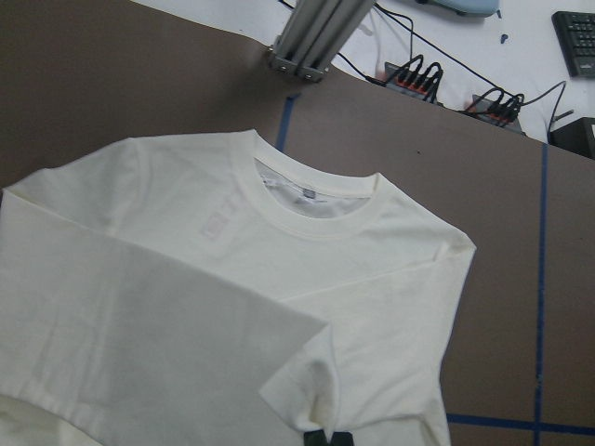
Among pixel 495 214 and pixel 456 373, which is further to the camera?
pixel 495 214

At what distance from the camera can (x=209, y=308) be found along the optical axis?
37.0 centimetres

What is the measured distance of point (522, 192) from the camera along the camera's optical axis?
58.9 centimetres

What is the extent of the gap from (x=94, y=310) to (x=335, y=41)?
1.106 feet

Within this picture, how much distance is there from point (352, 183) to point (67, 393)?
326 mm

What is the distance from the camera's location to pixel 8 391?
32.4 centimetres

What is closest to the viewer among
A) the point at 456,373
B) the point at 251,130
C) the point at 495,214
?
the point at 251,130

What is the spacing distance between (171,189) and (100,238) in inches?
2.92

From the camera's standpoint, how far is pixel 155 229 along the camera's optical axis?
383mm

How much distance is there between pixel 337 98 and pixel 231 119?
12.8 cm

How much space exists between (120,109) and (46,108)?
2.26 inches

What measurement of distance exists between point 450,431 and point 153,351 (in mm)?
353

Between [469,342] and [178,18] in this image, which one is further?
[469,342]

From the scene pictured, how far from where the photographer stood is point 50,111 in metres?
0.356

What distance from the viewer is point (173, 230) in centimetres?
38.9

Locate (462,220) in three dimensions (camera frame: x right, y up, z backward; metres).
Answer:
(0.204, 0.006, -0.537)

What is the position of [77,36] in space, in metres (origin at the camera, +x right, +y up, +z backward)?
(-0.190, 0.163, -0.371)

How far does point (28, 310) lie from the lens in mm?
334

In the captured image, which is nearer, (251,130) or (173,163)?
(173,163)

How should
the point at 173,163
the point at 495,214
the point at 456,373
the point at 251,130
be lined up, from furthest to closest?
1. the point at 495,214
2. the point at 456,373
3. the point at 251,130
4. the point at 173,163

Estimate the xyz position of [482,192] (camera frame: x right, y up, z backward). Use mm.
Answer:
(238, 42, -557)

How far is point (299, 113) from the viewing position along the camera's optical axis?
1.492 ft

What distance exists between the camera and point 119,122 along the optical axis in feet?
1.242
